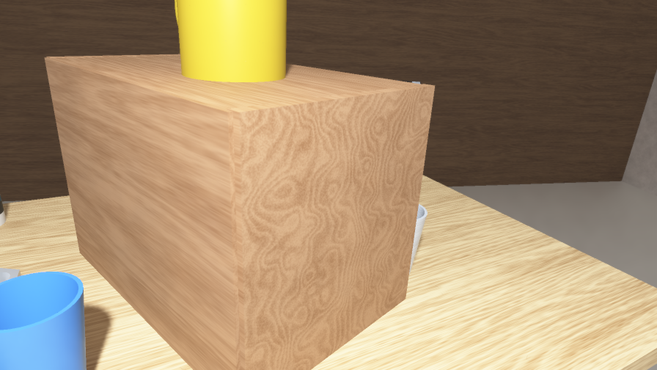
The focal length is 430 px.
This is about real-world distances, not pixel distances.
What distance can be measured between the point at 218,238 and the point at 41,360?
0.457ft

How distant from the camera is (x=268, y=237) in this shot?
0.281 metres

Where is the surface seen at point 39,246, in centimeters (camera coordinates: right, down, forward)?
(-35.8, 7.6, 52.9)

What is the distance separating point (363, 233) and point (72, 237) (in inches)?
16.07

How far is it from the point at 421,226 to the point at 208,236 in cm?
26.7

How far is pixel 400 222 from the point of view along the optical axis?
0.409m

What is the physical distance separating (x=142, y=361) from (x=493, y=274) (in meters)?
0.395

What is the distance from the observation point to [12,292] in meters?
0.308

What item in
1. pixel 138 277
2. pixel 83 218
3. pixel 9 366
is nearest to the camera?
pixel 9 366

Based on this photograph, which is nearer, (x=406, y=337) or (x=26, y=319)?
(x=26, y=319)

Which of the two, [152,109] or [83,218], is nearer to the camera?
[152,109]

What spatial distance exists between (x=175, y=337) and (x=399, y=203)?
0.231m

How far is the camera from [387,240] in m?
0.400

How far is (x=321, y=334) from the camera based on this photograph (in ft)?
1.186

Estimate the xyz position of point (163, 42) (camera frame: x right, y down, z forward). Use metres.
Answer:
(-1.012, -0.868, 2.613)

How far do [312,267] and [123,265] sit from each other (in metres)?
0.211

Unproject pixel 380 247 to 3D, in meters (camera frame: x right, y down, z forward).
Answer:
(0.048, 0.057, 0.394)

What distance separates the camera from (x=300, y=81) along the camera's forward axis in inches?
14.59

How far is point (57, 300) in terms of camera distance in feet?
1.059

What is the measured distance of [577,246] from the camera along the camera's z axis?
2.570m

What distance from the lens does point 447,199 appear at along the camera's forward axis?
0.741m

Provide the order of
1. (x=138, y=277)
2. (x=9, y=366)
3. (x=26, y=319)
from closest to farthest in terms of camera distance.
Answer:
(x=9, y=366) < (x=26, y=319) < (x=138, y=277)
